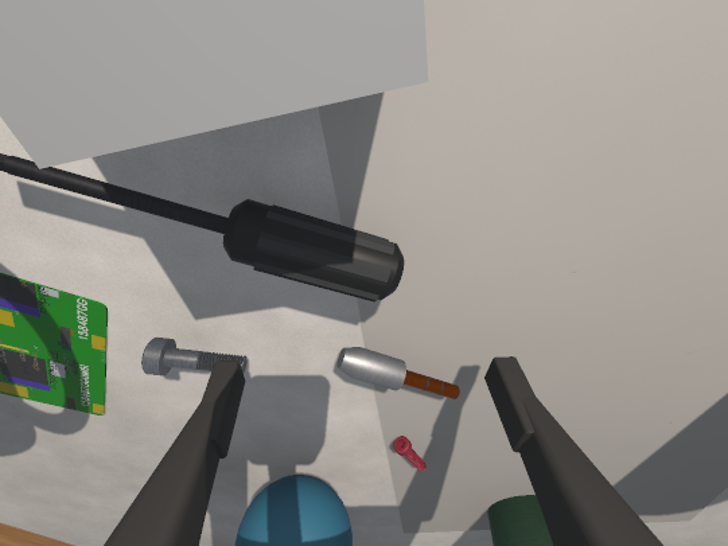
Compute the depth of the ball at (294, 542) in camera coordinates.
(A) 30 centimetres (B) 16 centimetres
(B)
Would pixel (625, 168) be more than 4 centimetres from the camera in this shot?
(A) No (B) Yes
(B)
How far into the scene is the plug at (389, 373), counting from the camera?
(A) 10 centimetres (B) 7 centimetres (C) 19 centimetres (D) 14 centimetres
(D)
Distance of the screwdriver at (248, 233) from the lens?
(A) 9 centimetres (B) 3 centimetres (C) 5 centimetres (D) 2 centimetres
(A)
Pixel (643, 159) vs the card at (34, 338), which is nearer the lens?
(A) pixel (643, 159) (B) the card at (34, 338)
(A)
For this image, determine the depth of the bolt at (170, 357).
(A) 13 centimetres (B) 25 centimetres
(A)
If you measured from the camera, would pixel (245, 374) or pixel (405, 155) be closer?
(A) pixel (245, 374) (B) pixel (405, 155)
(B)
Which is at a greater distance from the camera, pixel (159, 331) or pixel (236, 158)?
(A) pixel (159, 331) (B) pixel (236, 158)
(A)
